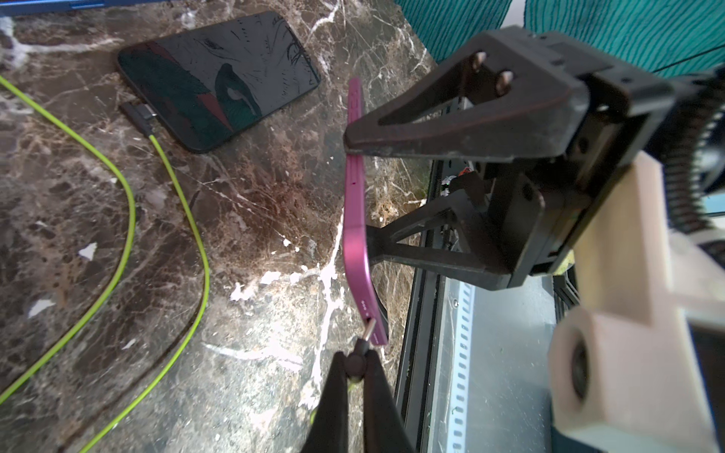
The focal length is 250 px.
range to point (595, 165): 9.7 cm
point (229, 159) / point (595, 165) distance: 21.0 cm
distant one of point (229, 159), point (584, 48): point (229, 159)
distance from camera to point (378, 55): 34.5 cm
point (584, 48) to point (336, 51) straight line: 25.5 cm
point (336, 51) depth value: 29.2 cm
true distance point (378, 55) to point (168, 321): 35.8 cm
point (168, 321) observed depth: 15.0 cm
